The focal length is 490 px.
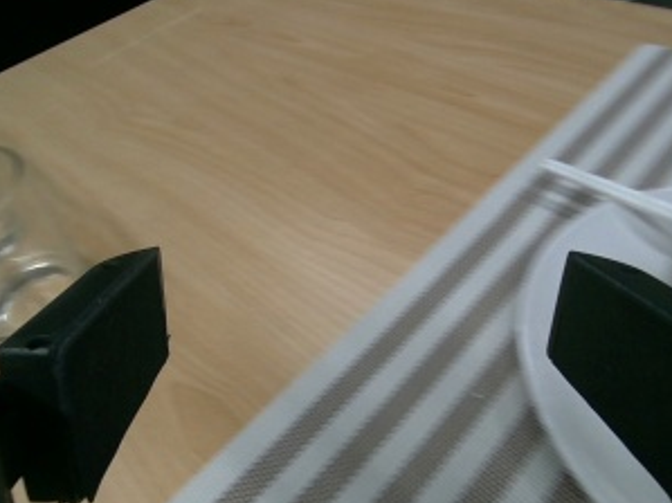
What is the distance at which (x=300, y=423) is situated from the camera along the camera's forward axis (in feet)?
0.69

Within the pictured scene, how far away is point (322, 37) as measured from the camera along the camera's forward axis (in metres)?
0.45

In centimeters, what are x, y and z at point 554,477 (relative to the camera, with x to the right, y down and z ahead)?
(8.2, 8.5, 18.7)

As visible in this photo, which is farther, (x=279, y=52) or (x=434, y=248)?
(x=279, y=52)

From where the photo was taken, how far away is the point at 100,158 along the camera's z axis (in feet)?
1.17

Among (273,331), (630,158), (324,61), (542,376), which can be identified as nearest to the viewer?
(542,376)

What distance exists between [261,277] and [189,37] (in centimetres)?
33.2

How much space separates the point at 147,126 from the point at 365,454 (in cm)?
30.3

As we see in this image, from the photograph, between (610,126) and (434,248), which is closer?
(434,248)

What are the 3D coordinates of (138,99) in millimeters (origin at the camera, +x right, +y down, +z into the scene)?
(-170, -130, 409)

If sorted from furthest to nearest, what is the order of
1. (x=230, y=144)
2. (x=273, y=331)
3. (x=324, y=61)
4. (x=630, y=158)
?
(x=324, y=61) > (x=230, y=144) > (x=630, y=158) > (x=273, y=331)

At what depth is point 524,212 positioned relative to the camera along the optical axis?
279mm

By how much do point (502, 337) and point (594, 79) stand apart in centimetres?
23.5

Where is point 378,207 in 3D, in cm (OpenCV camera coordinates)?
(2.5, -2.6, 29.3)

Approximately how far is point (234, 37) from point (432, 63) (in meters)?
0.20

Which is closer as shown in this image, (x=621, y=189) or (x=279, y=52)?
(x=621, y=189)

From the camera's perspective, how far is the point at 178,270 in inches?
10.82

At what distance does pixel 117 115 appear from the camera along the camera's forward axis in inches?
15.53

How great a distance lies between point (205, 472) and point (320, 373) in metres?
0.06

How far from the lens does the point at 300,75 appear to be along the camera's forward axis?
40.6 centimetres

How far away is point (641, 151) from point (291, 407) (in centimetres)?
25.8

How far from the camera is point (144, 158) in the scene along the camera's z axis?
351 millimetres

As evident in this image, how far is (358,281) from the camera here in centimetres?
25.8
